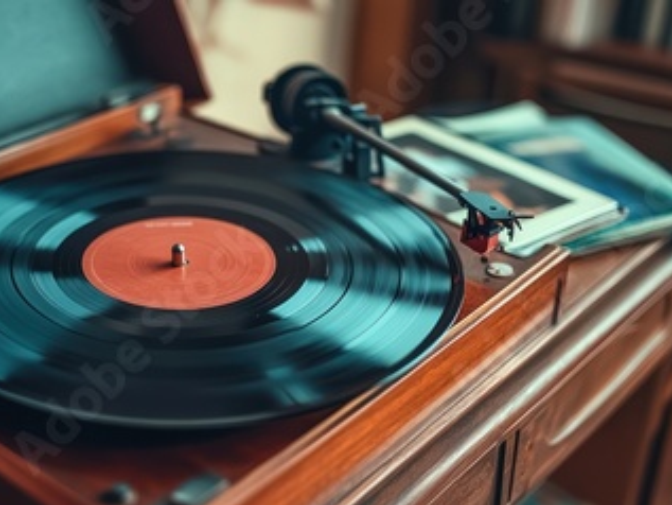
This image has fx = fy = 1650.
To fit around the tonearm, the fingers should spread 0.037 m.
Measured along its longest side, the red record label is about 0.103 m.
